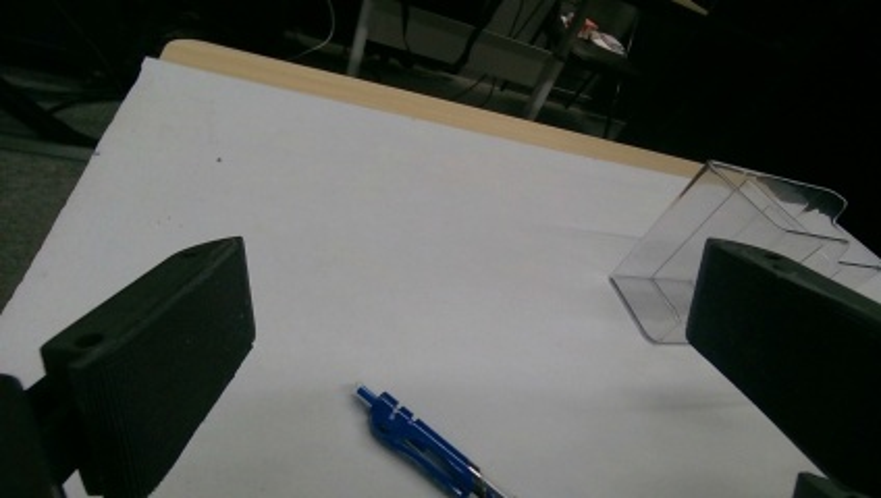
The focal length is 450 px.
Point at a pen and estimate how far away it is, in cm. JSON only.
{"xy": [399, 430], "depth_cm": 18.1}
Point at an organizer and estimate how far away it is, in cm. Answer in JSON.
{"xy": [738, 204], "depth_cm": 23.8}
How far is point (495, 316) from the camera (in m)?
0.26
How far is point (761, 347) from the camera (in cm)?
8.0
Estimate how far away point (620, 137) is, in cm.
152.6
